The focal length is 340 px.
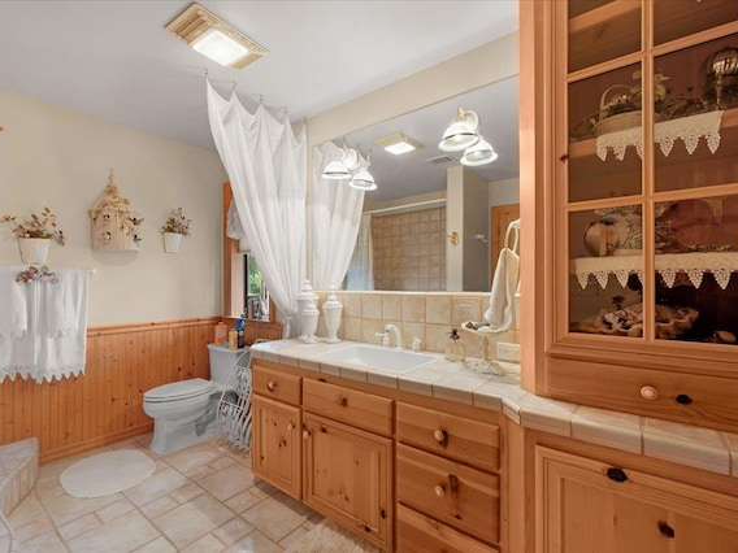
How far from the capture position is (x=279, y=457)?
187 cm

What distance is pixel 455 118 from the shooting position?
1739 millimetres

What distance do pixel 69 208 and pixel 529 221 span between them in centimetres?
297

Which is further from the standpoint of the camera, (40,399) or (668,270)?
(40,399)

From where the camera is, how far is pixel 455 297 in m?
1.86

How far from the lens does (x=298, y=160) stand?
2396mm

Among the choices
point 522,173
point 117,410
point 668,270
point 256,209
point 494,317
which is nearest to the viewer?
point 668,270

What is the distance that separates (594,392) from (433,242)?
3.70 ft

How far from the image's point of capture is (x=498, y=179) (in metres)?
1.76

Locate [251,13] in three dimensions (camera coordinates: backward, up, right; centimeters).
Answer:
(-154, 120, -54)

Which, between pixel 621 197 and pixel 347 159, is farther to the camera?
pixel 347 159

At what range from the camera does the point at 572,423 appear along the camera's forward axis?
1034 millimetres

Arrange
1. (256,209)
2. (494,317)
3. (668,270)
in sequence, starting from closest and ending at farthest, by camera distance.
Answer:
(668,270) → (494,317) → (256,209)

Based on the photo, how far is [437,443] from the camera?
4.37 ft

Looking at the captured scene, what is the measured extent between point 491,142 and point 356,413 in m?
1.50

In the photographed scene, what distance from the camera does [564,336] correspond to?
1.17 meters

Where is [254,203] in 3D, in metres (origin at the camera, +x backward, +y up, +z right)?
(-2.08, 0.45, -0.72)

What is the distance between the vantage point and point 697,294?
1.08 m

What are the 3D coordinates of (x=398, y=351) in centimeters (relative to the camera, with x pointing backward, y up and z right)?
(-197, -43, 16)

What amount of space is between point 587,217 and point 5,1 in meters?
2.53

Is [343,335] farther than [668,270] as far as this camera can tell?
Yes

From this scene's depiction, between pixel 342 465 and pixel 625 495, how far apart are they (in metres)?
1.09

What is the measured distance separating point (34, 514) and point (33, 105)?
2526mm
